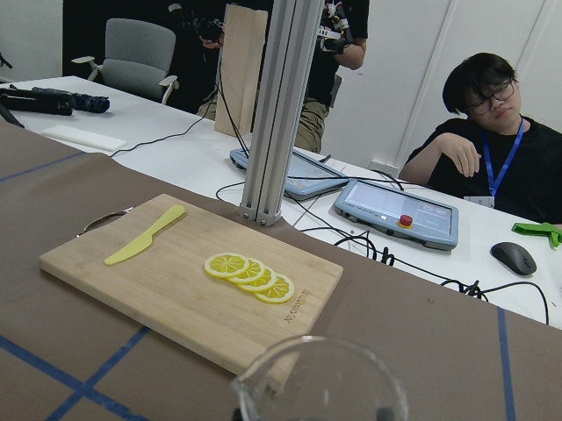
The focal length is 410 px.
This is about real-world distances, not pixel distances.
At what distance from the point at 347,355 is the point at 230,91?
1045mm

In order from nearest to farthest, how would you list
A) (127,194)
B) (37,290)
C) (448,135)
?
(37,290) < (127,194) < (448,135)

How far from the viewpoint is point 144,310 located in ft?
1.49

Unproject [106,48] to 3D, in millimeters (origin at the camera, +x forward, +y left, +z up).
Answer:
(2580, 1115, 1023)

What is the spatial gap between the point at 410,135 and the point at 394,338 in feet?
6.91

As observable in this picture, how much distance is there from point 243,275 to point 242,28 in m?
0.95

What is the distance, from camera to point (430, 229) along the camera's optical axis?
3.152 feet

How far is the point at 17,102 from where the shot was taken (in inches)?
47.09

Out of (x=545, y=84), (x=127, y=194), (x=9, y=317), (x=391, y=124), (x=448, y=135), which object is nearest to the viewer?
(x=9, y=317)

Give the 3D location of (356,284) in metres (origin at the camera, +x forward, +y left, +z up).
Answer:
(0.595, -0.108, -0.111)

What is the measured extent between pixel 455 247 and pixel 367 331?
1.801 feet

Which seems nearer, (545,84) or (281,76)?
(281,76)

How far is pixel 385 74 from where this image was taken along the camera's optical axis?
234.9 centimetres

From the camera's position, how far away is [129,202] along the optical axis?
678 millimetres

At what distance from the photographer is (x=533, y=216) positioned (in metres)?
1.29

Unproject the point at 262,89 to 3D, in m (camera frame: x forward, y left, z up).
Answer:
(0.591, 0.029, 0.174)

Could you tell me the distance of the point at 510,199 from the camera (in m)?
1.31

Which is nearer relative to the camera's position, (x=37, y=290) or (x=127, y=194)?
(x=37, y=290)

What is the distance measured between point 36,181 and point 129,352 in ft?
1.36

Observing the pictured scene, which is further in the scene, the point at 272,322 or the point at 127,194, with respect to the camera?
the point at 127,194

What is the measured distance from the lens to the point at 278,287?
0.52 m

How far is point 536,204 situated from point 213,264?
1178 mm

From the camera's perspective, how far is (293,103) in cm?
58.4
